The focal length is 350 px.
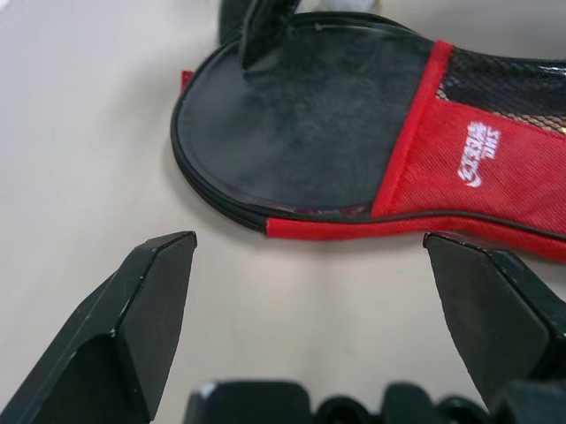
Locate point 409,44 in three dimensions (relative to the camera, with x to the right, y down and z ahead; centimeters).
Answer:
(8.5, -11.4, 23.3)

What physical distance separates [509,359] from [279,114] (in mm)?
186

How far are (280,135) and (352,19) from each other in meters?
0.12

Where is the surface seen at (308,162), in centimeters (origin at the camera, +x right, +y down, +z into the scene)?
(1.4, -2.9, 20.1)

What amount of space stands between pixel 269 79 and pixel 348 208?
113 mm

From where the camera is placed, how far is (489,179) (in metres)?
0.18

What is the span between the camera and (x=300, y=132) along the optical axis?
21.3 cm

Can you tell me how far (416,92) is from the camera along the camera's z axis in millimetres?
215

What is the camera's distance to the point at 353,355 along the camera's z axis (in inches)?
5.81

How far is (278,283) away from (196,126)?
11.5 cm

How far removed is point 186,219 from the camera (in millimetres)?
202

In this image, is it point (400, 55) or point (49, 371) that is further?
point (400, 55)

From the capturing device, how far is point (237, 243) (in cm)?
19.0

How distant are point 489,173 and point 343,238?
8.4cm

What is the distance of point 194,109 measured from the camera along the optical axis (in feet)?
0.76

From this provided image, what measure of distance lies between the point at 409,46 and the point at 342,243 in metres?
0.15

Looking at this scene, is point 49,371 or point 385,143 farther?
point 385,143

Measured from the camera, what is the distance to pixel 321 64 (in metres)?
0.24

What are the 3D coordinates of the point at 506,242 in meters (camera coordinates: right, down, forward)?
(0.108, 0.014, 0.167)

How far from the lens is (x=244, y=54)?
0.24 m
